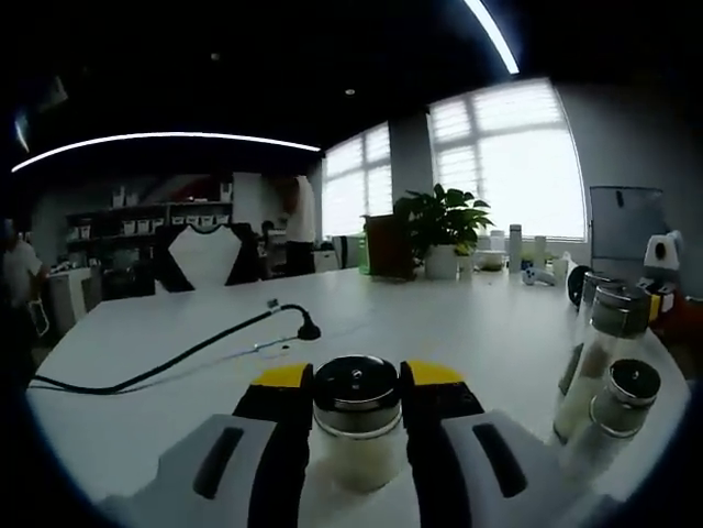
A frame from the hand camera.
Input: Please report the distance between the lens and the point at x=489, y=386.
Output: Roughly 194mm from the viewpoint.
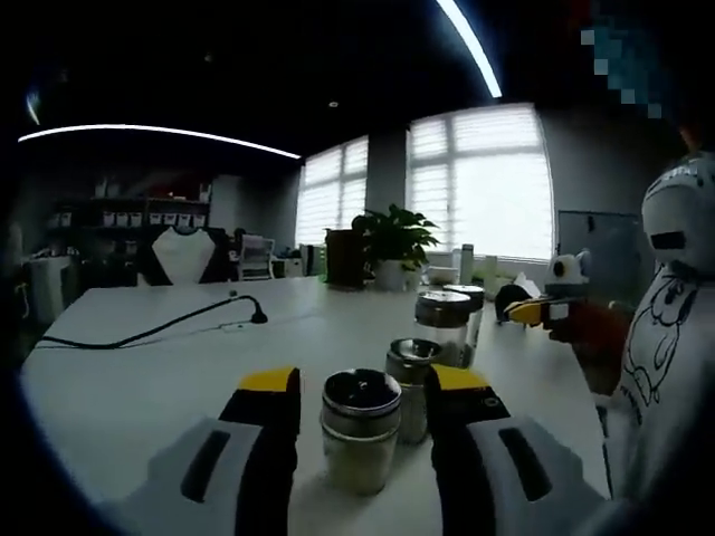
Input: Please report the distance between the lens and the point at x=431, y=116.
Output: Roughly 2518mm from the viewpoint.
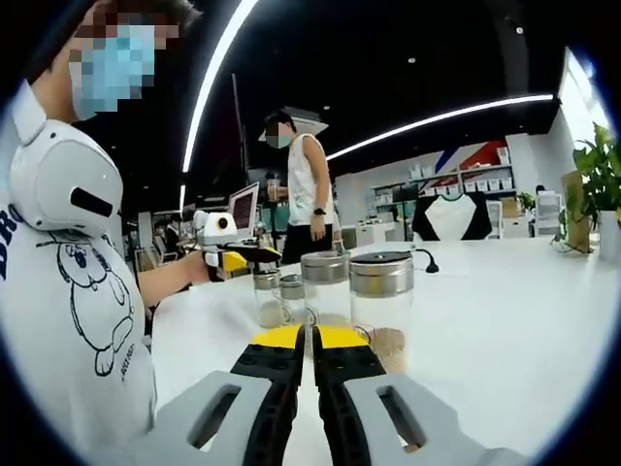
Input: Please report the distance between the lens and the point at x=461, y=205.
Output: Roughly 900mm from the viewpoint.
